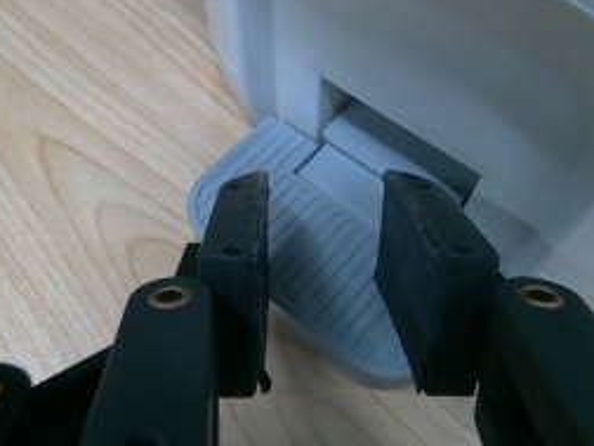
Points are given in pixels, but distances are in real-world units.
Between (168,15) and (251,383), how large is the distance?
0.139 metres

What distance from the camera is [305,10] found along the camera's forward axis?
0.316 ft

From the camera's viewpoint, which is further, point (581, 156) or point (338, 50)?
point (338, 50)

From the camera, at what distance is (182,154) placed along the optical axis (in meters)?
0.141

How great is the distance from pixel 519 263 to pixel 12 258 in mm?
113

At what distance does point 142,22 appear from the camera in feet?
0.559

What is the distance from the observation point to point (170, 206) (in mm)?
132

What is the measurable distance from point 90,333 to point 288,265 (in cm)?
4.9

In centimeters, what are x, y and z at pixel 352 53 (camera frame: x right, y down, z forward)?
(1.0, -3.2, 9.6)

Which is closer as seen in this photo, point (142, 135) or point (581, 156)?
point (581, 156)

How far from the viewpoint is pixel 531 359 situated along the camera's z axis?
59 millimetres

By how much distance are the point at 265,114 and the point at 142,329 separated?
3.30 inches

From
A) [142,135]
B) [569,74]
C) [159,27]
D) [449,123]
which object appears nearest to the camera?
[569,74]

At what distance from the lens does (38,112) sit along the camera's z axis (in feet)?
0.488

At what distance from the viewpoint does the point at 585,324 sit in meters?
0.064

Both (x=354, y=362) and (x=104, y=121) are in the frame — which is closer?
(x=354, y=362)

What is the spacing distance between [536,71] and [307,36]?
0.154 ft

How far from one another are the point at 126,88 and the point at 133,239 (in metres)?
0.054

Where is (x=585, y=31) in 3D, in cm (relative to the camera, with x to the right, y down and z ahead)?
(3.4, -2.3, 6.0)

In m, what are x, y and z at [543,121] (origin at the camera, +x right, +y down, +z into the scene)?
(0.037, -0.015, 0.076)

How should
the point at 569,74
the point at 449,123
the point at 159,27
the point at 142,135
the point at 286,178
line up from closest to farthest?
the point at 569,74, the point at 449,123, the point at 286,178, the point at 142,135, the point at 159,27

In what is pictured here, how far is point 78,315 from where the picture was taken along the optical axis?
11.7 cm

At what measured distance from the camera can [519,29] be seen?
0.067 metres
